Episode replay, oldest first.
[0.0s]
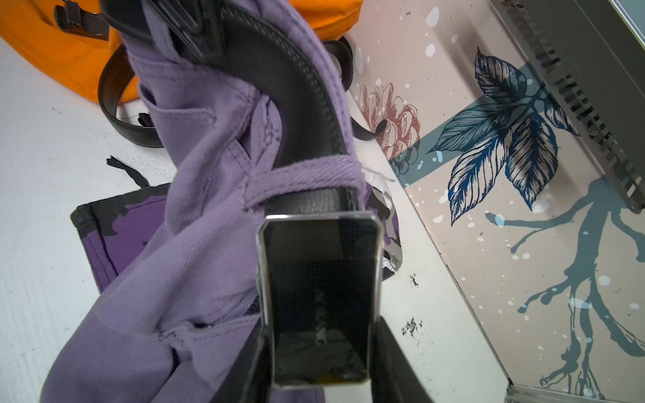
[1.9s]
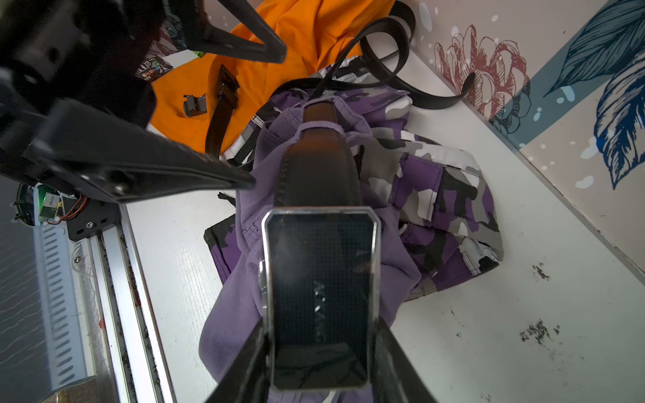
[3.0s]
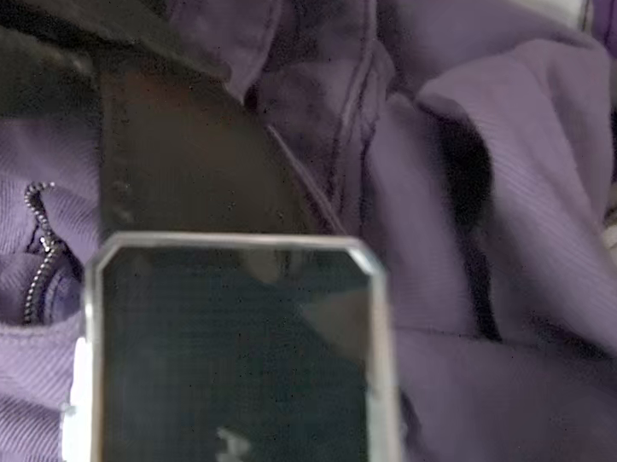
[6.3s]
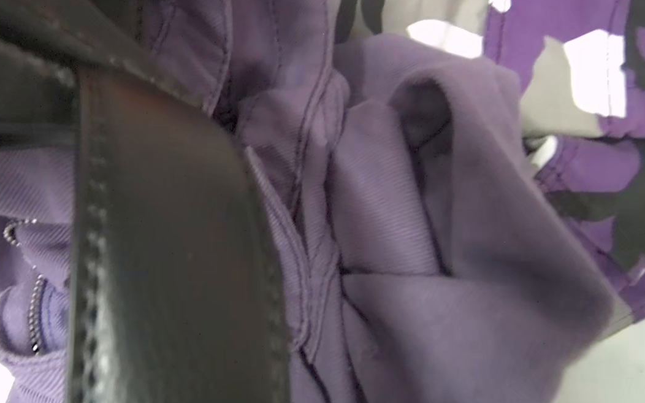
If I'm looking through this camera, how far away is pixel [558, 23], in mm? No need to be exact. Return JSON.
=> {"answer_mm": 253}
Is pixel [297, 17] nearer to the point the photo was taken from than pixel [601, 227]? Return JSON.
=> {"answer": true}
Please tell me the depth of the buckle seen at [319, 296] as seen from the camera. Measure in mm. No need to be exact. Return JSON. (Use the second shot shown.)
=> {"answer_mm": 79}
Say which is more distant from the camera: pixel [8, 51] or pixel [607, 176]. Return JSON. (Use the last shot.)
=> {"answer": "pixel [607, 176]"}
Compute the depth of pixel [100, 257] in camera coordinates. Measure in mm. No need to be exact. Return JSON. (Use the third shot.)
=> {"answer_mm": 72}
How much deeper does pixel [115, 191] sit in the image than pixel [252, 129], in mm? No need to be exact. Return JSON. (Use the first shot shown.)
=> {"answer_mm": 148}
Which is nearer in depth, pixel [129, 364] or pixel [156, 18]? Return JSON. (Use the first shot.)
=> {"answer": "pixel [156, 18]"}
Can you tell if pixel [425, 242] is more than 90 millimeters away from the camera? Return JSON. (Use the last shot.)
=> {"answer": true}
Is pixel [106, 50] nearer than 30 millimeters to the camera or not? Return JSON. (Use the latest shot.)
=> {"answer": false}
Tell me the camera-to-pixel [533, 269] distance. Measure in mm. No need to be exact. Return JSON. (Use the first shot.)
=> {"answer_mm": 508}
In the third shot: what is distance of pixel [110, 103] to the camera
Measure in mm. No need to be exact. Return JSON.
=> {"answer_mm": 93}
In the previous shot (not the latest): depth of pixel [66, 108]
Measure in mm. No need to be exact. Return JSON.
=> {"answer_mm": 101}
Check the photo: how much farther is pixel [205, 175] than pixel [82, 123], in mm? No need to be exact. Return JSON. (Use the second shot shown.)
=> {"answer_mm": 36}
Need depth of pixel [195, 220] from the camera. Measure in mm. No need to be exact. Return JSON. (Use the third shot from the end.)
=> {"answer_mm": 391}
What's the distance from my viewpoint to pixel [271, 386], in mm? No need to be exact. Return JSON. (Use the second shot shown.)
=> {"answer_mm": 80}
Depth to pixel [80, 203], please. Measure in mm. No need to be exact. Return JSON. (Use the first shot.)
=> {"answer_mm": 253}
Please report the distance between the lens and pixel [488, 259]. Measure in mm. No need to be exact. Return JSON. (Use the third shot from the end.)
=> {"answer_mm": 376}
